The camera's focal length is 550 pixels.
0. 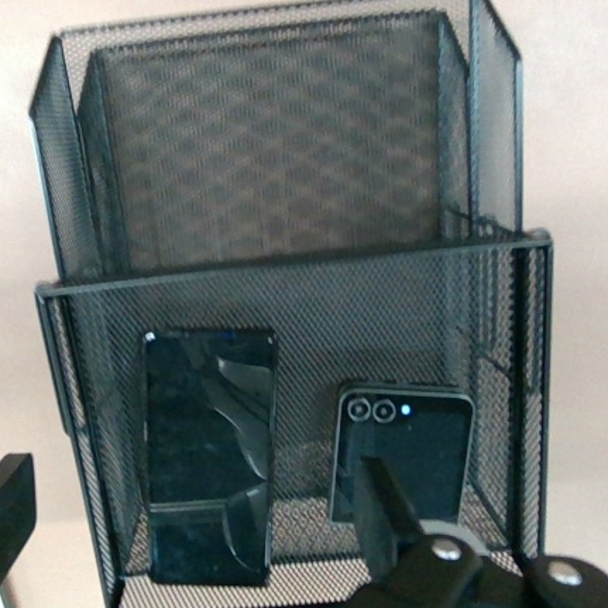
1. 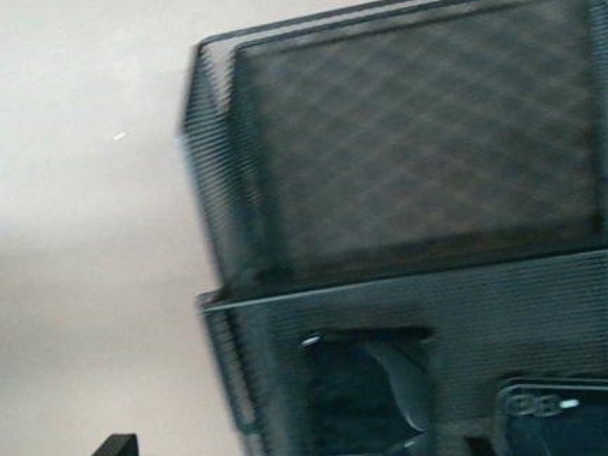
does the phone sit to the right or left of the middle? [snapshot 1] Right.
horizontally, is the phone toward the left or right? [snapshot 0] Left.
